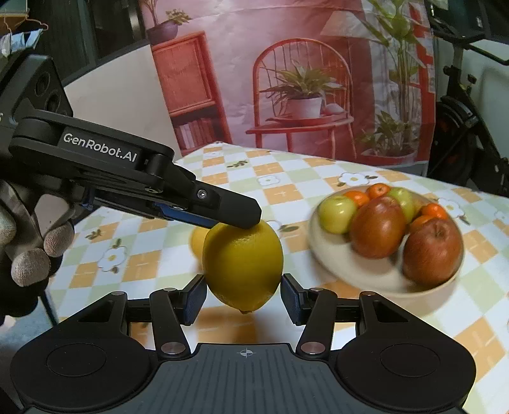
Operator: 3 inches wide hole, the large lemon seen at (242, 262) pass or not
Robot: Yes
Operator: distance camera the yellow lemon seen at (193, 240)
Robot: Roughly 9.8 inches
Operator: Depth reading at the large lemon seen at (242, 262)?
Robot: Roughly 4.9 inches
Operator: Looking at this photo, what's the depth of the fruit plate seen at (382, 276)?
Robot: Roughly 8.1 inches
